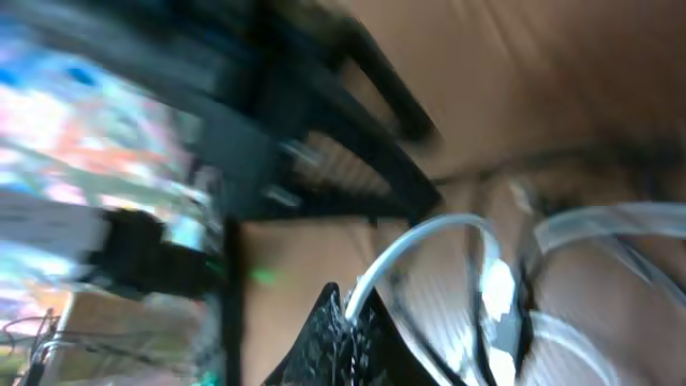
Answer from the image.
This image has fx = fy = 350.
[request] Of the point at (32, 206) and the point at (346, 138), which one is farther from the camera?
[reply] The point at (32, 206).
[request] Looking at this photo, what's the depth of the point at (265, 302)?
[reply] 391 millimeters.
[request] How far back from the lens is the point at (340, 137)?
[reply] 120 millimeters.
